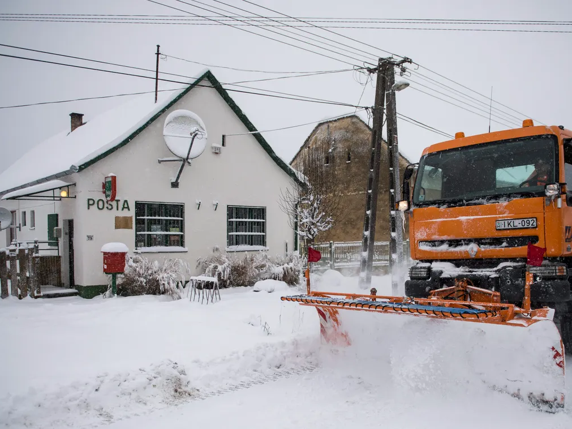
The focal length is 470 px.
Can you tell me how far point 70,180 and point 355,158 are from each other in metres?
19.6

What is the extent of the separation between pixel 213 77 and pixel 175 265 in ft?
19.9

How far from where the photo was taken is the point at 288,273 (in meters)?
14.7

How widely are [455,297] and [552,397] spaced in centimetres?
152

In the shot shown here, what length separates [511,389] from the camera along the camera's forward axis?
14.9ft

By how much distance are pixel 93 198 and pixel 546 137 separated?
35.4ft

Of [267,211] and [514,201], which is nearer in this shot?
[514,201]

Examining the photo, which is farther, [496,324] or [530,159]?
[530,159]

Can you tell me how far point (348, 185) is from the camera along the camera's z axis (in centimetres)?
2959

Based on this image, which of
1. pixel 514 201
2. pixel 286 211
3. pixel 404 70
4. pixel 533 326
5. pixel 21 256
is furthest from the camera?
pixel 286 211

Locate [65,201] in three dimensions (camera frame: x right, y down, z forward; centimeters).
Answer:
(-613, -37, 1341)

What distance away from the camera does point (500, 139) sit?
244 inches

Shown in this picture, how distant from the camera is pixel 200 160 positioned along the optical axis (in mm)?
14592

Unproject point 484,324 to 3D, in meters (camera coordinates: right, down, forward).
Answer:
(2.11, 1.17, 4.87)

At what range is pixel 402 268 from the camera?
1308 centimetres

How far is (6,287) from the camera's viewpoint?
11.4 meters

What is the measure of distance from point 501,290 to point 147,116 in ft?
36.3

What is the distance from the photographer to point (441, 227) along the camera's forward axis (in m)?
6.24

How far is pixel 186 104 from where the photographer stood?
577 inches

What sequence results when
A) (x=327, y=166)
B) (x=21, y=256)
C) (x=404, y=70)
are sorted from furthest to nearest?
(x=327, y=166)
(x=404, y=70)
(x=21, y=256)

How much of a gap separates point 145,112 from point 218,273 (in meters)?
5.46

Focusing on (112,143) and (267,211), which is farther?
(267,211)

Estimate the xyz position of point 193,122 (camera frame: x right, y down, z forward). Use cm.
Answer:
(-272, -271, 1400)
